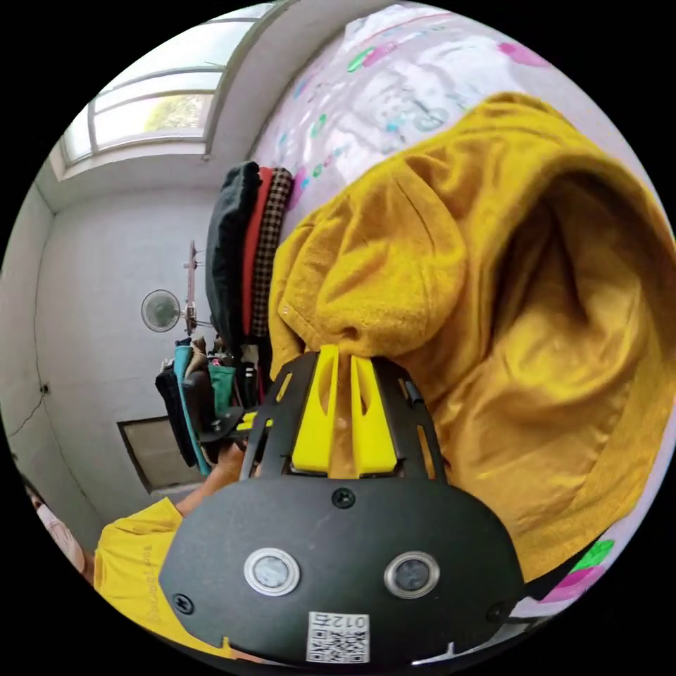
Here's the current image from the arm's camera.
### Distance of point column 245, row 381 from the lens? (Unit: millimetres)
656 mm

### How far apart, point to point, are point column 324, row 198 and point column 245, row 381? (Unit: millimetres)
618 mm

### What's the distance between point column 367, row 499 and point column 268, row 496? (Unit: millimetres)
27 mm

### what is distance of point column 324, row 198 to the camera
(Unit: millimetres)
350 mm

### Say the depth of point column 288, row 229. (Unit: millimetres)
488 mm

